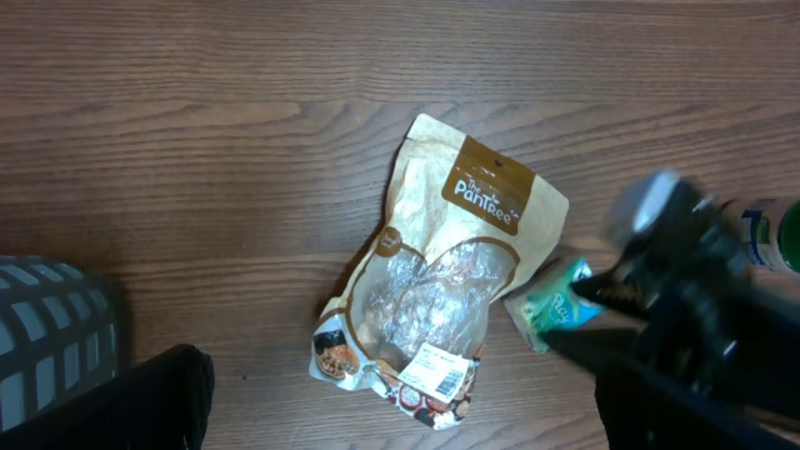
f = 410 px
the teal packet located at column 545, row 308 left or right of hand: right
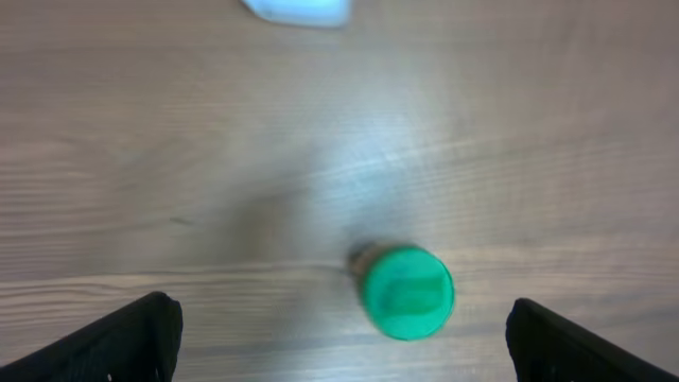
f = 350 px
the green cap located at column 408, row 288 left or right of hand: right
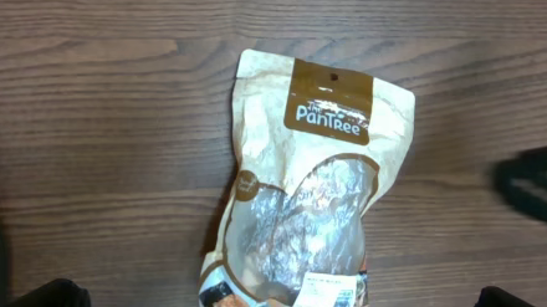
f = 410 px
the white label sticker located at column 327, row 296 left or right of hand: right
